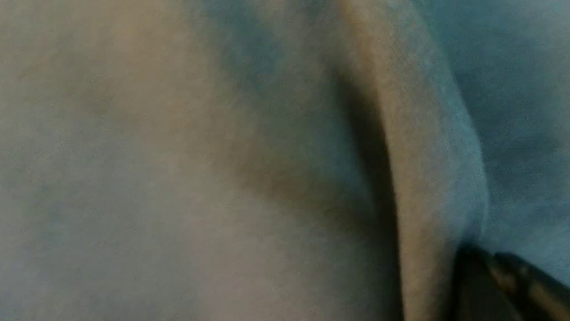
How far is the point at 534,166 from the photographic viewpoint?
4.40 inches

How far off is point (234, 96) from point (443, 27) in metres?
0.050

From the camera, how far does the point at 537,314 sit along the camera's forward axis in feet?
0.285

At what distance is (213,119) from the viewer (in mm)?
121

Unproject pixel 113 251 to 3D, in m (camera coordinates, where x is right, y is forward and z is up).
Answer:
(-0.042, 0.128, -0.022)

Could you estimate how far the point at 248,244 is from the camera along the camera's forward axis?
0.122 m

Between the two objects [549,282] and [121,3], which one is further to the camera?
[121,3]

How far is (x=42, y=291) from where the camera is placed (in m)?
0.128

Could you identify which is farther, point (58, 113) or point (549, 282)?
point (58, 113)

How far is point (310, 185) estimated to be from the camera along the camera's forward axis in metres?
0.120

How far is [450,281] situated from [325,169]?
0.037m

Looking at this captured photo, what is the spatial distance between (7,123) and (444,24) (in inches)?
4.21

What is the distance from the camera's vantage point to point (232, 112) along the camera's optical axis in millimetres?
120

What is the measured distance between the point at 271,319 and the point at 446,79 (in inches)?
2.70

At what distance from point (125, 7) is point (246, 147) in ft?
0.145

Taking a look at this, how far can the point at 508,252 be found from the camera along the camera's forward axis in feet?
0.370

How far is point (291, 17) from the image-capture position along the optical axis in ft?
0.393

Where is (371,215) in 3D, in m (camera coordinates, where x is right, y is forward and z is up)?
(0.020, 0.120, -0.013)

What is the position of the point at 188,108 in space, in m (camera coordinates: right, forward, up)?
(-0.023, 0.122, 0.012)
